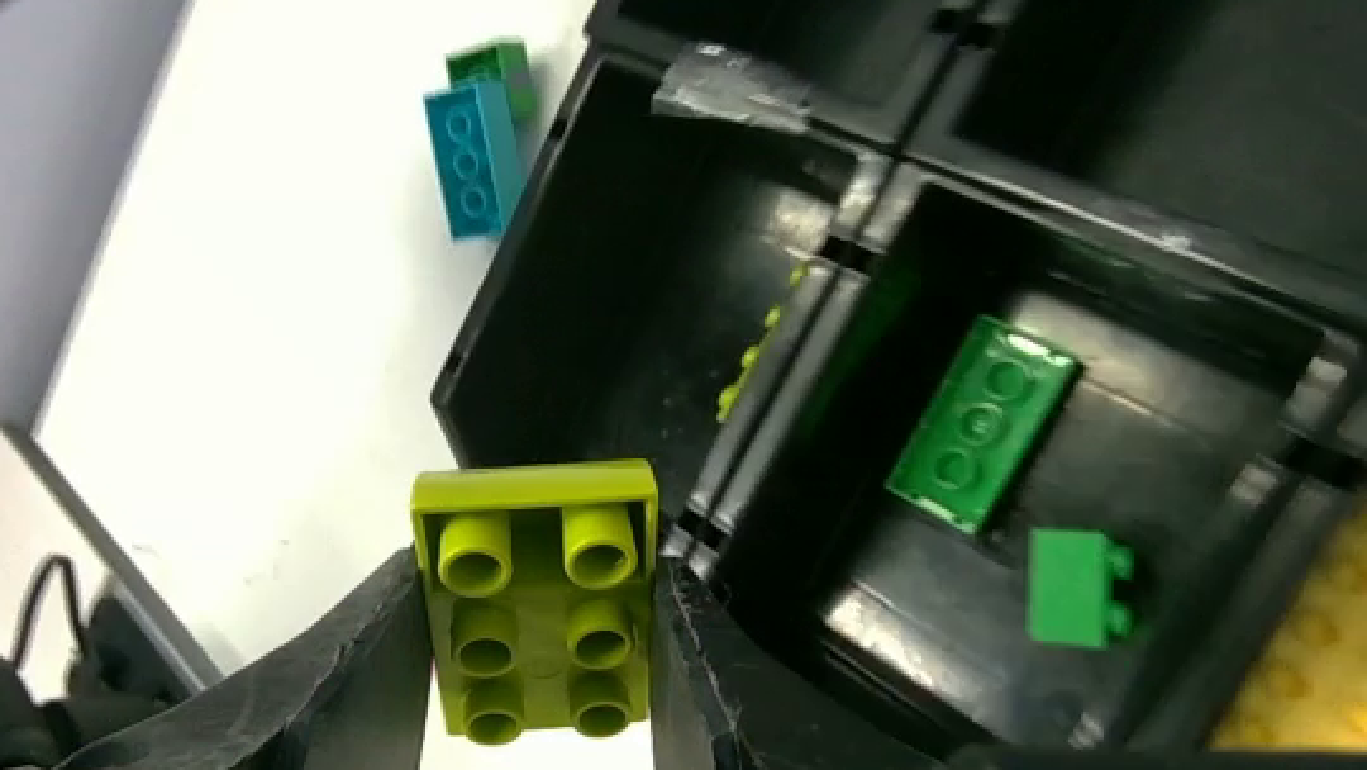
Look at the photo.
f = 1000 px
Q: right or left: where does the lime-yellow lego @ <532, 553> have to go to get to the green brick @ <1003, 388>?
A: right
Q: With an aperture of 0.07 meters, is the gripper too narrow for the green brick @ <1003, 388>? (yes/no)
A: no
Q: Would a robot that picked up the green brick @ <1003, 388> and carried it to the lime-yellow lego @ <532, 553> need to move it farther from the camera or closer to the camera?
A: closer
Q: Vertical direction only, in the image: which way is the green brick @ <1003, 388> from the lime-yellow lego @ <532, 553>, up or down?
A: up
